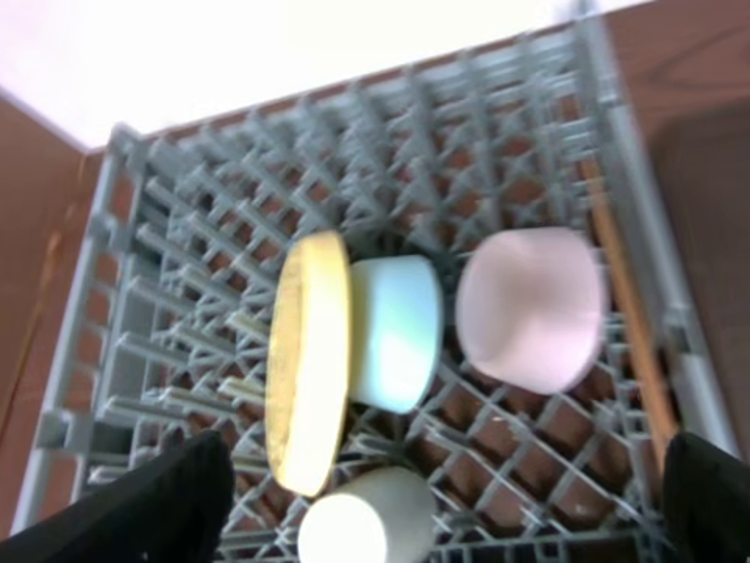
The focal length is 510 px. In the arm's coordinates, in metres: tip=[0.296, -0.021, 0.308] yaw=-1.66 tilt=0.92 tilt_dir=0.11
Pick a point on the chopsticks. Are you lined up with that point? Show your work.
Chopsticks: pixel (627, 315)
Where the gripper would land if lowered vertically: (542, 506)
Gap right in the image: about 0.075 m
Gap up in the image: about 0.134 m
Image right, in the arm's axes = (cos(yaw), sin(yaw)) = (cos(-1.66), sin(-1.66)) = (-0.089, -0.996)
Image up, in the arm's axes = (-sin(yaw), cos(yaw)) = (0.996, -0.089)
Move = gap right * image right + gap up * image up = 0.075 * (-0.089, -0.996) + 0.134 * (0.996, -0.089) = (0.127, -0.087) m
Target = tip + move = (0.296, -0.021) + (0.127, -0.087) = (0.423, -0.108) m
Length of the move = sqrt(0.127^2 + (-0.087)^2) = 0.154 m
Lined up (within 0.02 m)? 0.154 >= 0.02, so no
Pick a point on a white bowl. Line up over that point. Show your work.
White bowl: pixel (530, 307)
Where the gripper would land if lowered vertically: (542, 506)
Gap right in the image: about 0.008 m (as if seen from straight overhead; perspective puts the point's pixel left of the landing spot)
Gap up in the image: about 0.110 m
Image right, in the arm's axes = (cos(yaw), sin(yaw)) = (cos(-1.66), sin(-1.66)) = (-0.089, -0.996)
Image up, in the arm's axes = (-sin(yaw), cos(yaw)) = (0.996, -0.089)
Move = gap right * image right + gap up * image up = 0.008 * (-0.089, -0.996) + 0.110 * (0.996, -0.089) = (0.109, -0.018) m
Target = tip + move = (0.296, -0.021) + (0.109, -0.018) = (0.405, -0.039) m
Length of the move = sqrt(0.109^2 + (-0.018)^2) = 0.110 m
Lined up before moving (within 0.02 m)? 0.110 >= 0.02, so no
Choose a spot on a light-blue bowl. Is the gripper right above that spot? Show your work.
Light-blue bowl: pixel (397, 332)
Where the gripper would land if lowered vertically: (542, 506)
Gap right in the image: about -0.077 m
Gap up in the image: about 0.101 m
Image right, in the arm's axes = (cos(yaw), sin(yaw)) = (cos(-1.66), sin(-1.66)) = (-0.089, -0.996)
Image up, in the arm's axes = (-sin(yaw), cos(yaw)) = (0.996, -0.089)
Move = gap right * image right + gap up * image up = -0.077 * (-0.089, -0.996) + 0.101 * (0.996, -0.089) = (0.107, 0.068) m
Target = tip + move = (0.296, -0.021) + (0.107, 0.068) = (0.403, 0.047) m
Length of the move = sqrt(0.107^2 + 0.068^2) = 0.127 m
Lined up (within 0.02 m)? 0.127 >= 0.02, so no
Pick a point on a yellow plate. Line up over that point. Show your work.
Yellow plate: pixel (308, 360)
Where the gripper would land if lowered vertically: (542, 506)
Gap right in the image: about -0.114 m
Gap up in the image: about 0.071 m
Image right, in the arm's axes = (cos(yaw), sin(yaw)) = (cos(-1.66), sin(-1.66)) = (-0.089, -0.996)
Image up, in the arm's axes = (-sin(yaw), cos(yaw)) = (0.996, -0.089)
Move = gap right * image right + gap up * image up = -0.114 * (-0.089, -0.996) + 0.071 * (0.996, -0.089) = (0.081, 0.107) m
Target = tip + move = (0.296, -0.021) + (0.081, 0.107) = (0.377, 0.086) m
Length of the move = sqrt(0.081^2 + 0.107^2) = 0.134 m
Lined up before moving (within 0.02 m)? 0.134 >= 0.02, so no
